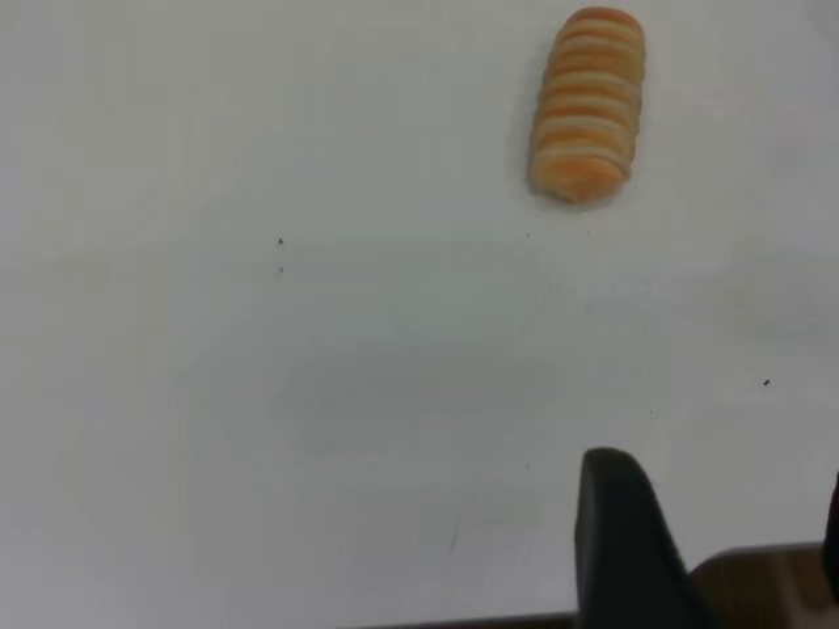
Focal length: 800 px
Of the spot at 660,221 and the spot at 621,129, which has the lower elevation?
The spot at 660,221

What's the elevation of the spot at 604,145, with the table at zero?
3.9 cm

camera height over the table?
42.6 cm

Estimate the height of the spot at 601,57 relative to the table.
4.1 cm

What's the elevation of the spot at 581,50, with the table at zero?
3.9 cm

